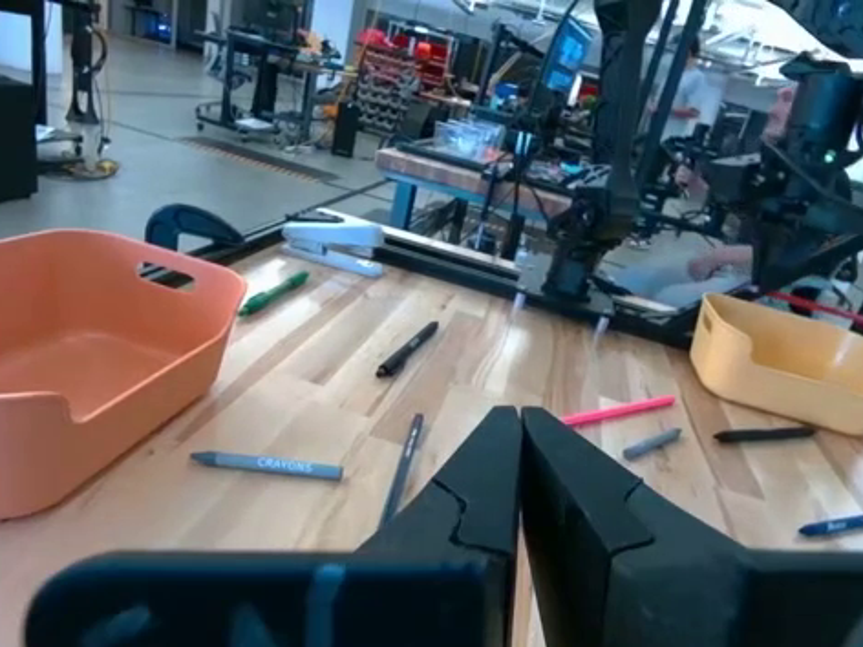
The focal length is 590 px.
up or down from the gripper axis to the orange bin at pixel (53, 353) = down
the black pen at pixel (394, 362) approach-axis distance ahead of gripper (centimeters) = 38
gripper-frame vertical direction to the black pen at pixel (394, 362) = down
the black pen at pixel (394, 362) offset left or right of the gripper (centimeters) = left by 8
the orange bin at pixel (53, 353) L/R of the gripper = left
